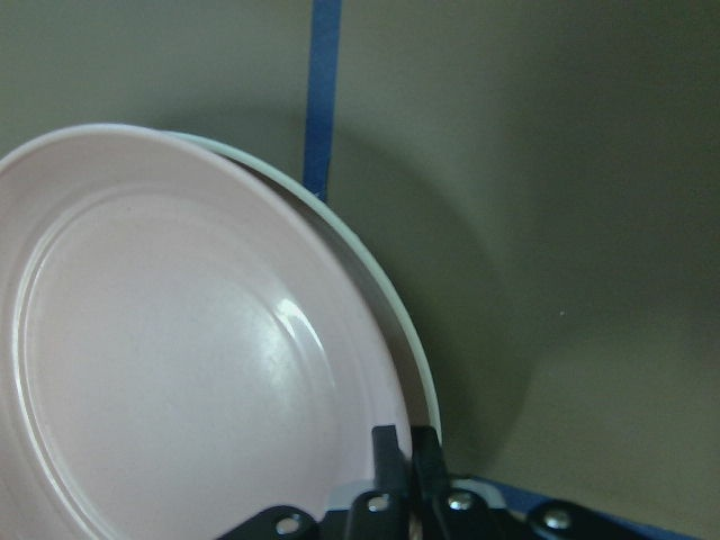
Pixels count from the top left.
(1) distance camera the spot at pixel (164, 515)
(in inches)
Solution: 8.1 in.
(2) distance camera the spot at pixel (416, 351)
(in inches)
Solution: 7.0 in.
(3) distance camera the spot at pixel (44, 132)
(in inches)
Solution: 8.7 in.
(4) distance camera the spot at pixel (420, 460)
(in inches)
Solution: 5.3 in.
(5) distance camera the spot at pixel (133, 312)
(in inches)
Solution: 7.9 in.
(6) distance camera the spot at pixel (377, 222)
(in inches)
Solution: 7.1 in.
